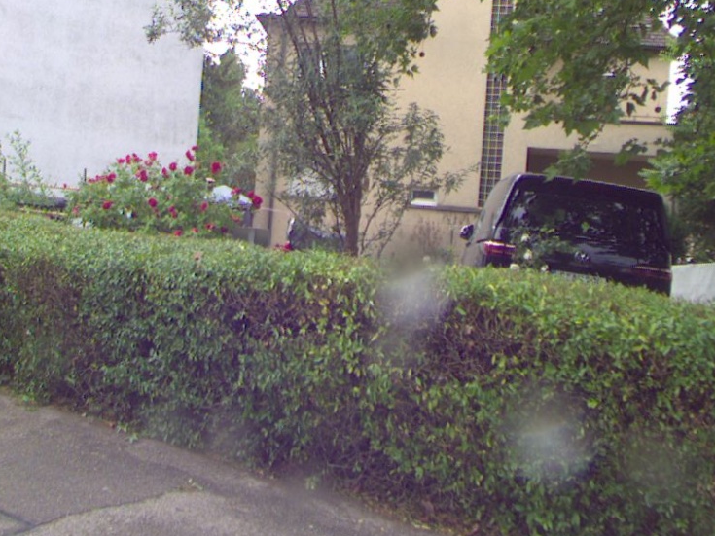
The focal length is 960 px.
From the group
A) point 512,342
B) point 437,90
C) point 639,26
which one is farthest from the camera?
point 437,90

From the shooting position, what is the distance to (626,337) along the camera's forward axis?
383cm

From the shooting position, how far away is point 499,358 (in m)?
4.20

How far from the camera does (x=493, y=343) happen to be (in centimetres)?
417

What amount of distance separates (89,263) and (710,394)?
3.16 metres

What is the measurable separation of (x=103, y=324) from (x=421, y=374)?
1.82 m

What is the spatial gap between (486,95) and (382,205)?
66.2ft

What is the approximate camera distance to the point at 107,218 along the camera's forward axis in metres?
7.39

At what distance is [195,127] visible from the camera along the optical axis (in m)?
15.2

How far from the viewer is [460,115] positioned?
2679 centimetres

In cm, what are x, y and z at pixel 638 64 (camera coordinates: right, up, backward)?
(213, 152, -765)

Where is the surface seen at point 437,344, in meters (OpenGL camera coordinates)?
(0.34, -0.32, -4.34)

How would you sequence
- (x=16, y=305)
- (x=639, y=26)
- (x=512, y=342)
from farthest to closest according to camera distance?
(x=639, y=26) > (x=16, y=305) > (x=512, y=342)

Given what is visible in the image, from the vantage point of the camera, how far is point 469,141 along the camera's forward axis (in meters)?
26.8

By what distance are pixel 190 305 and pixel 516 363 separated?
170 centimetres

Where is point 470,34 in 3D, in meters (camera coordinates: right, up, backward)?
(3.03, 6.18, -26.70)

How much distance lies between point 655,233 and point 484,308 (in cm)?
594

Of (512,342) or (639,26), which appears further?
(639,26)

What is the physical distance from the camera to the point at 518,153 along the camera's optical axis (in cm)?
2673

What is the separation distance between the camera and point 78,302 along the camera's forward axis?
5272 mm

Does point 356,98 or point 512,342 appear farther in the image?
point 356,98

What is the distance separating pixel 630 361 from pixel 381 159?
12.4 feet

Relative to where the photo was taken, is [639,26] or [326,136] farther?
[639,26]
